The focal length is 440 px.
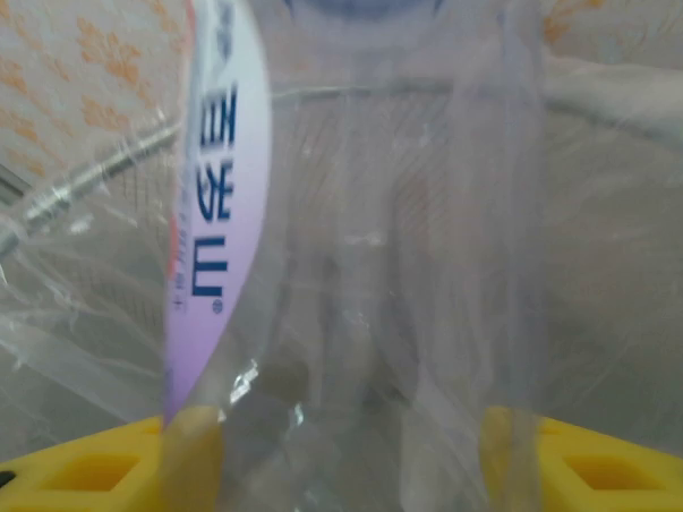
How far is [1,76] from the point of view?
15.44 inches

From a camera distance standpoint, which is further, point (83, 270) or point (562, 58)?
point (562, 58)

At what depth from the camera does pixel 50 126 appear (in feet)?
1.453

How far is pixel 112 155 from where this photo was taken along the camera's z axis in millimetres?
146

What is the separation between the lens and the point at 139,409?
0.602 feet

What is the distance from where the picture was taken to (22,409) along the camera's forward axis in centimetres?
15.4

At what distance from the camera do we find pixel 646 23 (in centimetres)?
19.1

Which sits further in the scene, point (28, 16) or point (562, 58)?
point (28, 16)

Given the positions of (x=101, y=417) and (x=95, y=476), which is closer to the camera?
(x=95, y=476)

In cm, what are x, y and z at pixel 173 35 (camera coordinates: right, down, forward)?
(-10.8, -14.2, 28.6)

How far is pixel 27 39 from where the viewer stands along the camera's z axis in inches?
13.29

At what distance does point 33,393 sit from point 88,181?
0.077 m

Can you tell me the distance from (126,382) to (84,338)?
29 millimetres

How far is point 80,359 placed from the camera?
0.521 ft

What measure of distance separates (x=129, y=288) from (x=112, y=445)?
88 mm

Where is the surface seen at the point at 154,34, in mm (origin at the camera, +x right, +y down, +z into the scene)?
(-122, -145, 291)

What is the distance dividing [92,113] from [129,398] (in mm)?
319

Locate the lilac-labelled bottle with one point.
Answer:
[367,274]
